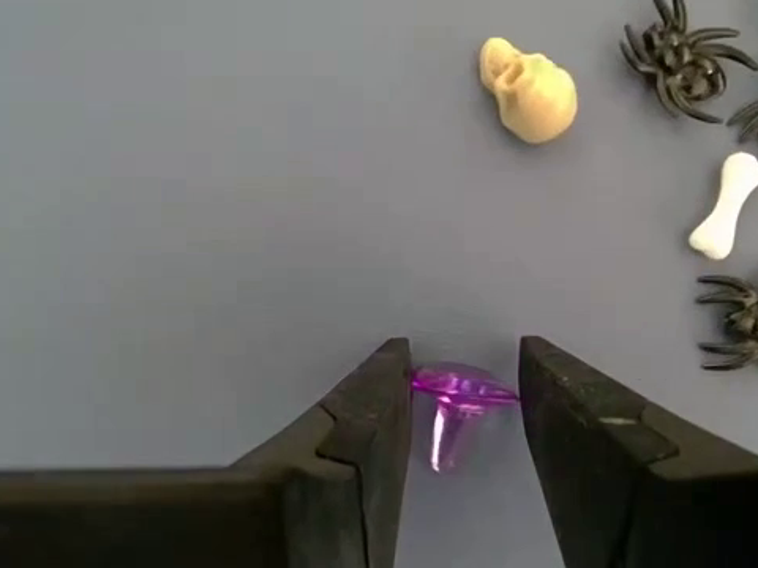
Prompt: The length of the cream skull is what (inches)? Number only.
Response: 1.0

Prompt: Would a ruler show the cream skull as wider than 1 inch? Reply YES or NO.
Response: NO

Prompt: From the white bone at (727, 205), how far is the small purple trinket at (452, 401) (inches)? Number only.
Response: 3.1

